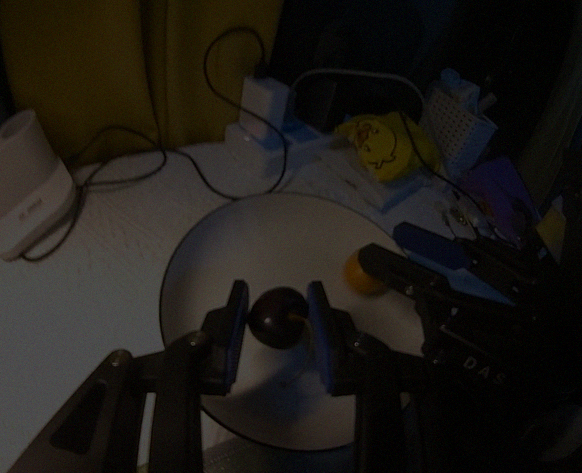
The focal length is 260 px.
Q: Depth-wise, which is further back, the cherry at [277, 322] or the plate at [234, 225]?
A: The plate is further away.
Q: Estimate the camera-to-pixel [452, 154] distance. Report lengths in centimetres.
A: Pixel [452, 154] sits about 32.2 cm away.
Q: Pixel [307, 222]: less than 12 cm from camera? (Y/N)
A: N.
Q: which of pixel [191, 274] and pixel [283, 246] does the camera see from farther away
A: Pixel [283, 246], by depth.
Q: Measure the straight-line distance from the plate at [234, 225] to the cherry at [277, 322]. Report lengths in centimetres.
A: About 9.5 cm, straight-line.
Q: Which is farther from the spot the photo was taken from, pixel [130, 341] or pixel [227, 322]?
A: Pixel [130, 341] is further.
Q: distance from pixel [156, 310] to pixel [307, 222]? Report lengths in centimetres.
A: My estimate is 12.9 cm.
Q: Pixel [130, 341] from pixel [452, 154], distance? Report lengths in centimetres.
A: Approximately 43.0 cm.
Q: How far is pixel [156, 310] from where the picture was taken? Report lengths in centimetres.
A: Pixel [156, 310] sits about 14.9 cm away.
